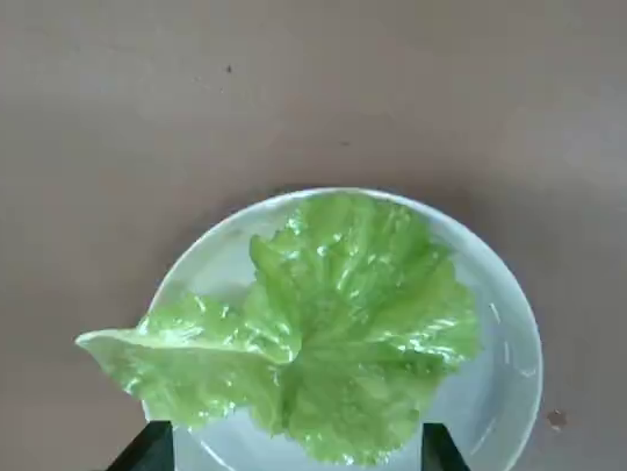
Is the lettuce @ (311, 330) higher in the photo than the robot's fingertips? yes
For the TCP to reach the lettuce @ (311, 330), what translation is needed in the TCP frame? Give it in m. right 0.002 m; up 0.024 m; forward 0.050 m
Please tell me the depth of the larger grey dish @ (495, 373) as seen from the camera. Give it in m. 0.211 m
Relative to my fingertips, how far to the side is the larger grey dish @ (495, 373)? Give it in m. right 0.088 m
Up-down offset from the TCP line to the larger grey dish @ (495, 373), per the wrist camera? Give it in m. up 0.002 m
